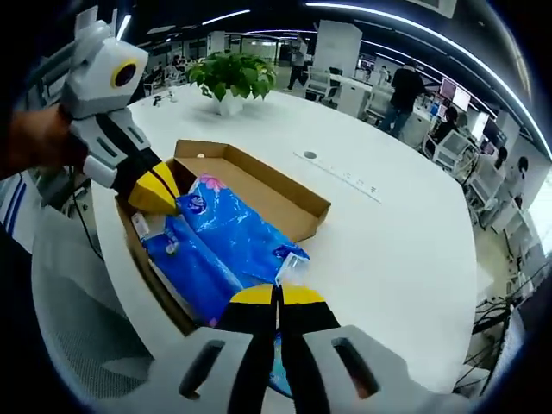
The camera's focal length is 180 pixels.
What's the camera's distance to point x=266, y=134? Answer in cm. Tell me briefly.
Somewhere near 60.1 centimeters.
Which is closer to the camera if you compare point x=204, y=247 and point x=282, y=106? Answer in a sentence.
Point x=204, y=247 is nearer.
Looking at this photo, is point x=328, y=270 or point x=285, y=145 farther from where the picture was taken? Answer in a sentence.
Point x=285, y=145 is the farther one.
When you look at this picture and think about how far things are from the camera, which would you say is nearer, point x=345, y=287 or point x=147, y=115? Answer in a sentence.
It looks like point x=345, y=287 is nearer.
Using depth, how far is point x=204, y=247 from point x=345, y=287? Answer in cm. Tell me briefly.
Estimated: 24.9 centimeters.
